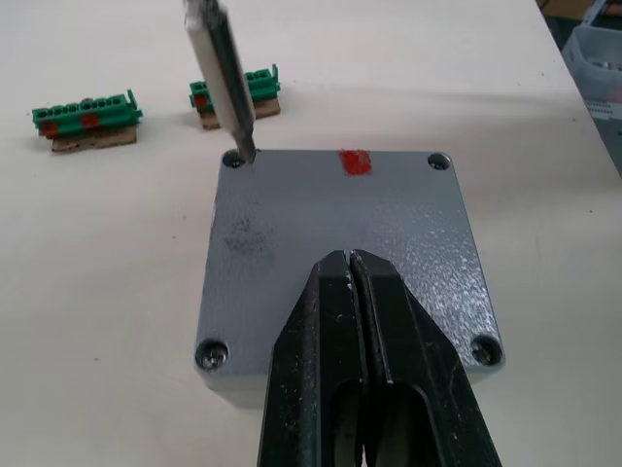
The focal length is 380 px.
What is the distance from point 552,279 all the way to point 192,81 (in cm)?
22.1

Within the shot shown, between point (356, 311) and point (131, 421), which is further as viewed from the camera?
point (131, 421)

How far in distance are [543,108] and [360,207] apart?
185 mm

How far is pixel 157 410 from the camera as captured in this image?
13.6 cm

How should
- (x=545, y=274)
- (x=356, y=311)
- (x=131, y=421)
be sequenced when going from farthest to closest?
(x=545, y=274) → (x=131, y=421) → (x=356, y=311)

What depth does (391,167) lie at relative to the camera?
5.05 inches

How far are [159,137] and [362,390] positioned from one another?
0.615 ft

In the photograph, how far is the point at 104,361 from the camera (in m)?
0.144

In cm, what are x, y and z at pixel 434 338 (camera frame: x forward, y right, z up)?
(6.9, 2.2, -1.9)

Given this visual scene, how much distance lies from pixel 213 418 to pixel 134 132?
15.0cm

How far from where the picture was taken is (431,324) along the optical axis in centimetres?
7.4

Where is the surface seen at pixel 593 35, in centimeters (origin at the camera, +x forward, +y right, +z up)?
(107.1, 79.3, 55.2)

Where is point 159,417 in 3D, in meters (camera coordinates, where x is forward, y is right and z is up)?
(0.134, -0.054, -0.066)

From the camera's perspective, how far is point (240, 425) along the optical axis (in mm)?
134

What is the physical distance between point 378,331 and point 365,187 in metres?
0.066

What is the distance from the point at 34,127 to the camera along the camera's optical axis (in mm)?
206

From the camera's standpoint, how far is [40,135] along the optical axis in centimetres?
19.1

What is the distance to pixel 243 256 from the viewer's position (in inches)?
4.27

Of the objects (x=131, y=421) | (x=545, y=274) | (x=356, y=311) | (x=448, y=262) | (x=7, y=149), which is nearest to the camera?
(x=356, y=311)

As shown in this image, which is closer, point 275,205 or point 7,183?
point 275,205

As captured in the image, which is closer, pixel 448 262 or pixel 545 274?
pixel 448 262

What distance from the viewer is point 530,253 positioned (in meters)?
0.178
